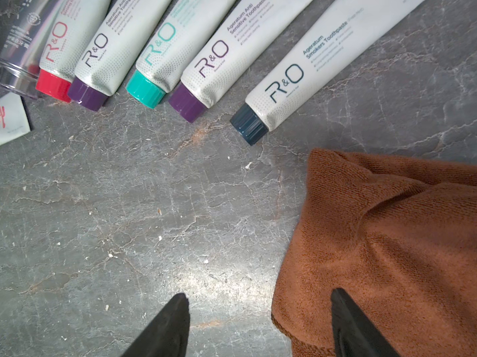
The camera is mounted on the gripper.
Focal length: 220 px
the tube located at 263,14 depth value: 18 centimeters
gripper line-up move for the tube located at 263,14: 0 centimeters right, 12 centimeters up
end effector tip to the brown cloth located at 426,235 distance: 12 centimeters
